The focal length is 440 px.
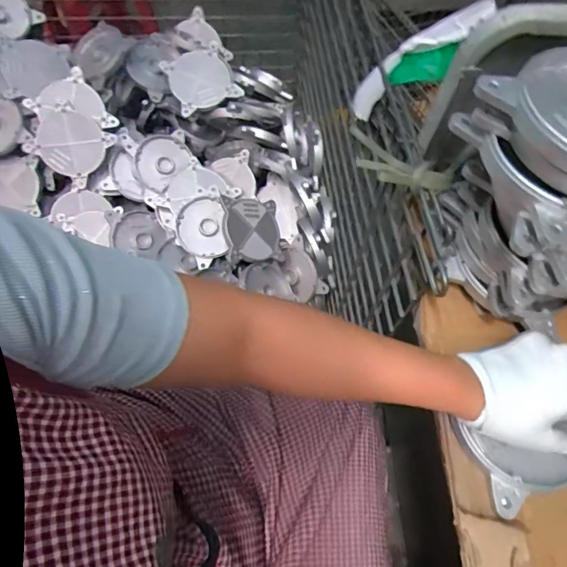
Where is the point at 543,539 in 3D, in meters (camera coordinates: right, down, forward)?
(0.233, 0.230, 0.395)

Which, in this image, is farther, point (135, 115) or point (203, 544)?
point (135, 115)

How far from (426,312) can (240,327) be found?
247mm

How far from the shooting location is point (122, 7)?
107.1 centimetres

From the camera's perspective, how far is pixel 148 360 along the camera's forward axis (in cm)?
29.7

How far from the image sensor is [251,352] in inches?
13.94

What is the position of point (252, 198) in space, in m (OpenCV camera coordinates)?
(-0.069, -0.188, 0.978)

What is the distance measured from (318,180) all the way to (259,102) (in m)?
0.257

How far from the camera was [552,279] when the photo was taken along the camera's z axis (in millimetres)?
400

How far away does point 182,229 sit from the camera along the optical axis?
0.946m

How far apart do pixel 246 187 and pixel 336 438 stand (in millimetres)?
616

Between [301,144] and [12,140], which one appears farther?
[301,144]

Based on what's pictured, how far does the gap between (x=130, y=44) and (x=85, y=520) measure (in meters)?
1.035

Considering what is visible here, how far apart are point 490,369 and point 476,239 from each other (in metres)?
0.141

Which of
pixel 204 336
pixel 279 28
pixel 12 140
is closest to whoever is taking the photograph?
pixel 204 336

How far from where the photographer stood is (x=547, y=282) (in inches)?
15.80

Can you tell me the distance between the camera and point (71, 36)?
108.7 centimetres

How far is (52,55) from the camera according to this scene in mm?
953

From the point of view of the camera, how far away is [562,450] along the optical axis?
0.403 meters

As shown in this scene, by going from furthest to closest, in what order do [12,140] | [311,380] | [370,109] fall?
[12,140] > [370,109] > [311,380]

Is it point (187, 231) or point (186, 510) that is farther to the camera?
point (187, 231)

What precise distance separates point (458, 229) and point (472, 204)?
0.138 ft

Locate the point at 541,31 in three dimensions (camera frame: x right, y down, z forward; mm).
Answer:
(233, -228, 399)
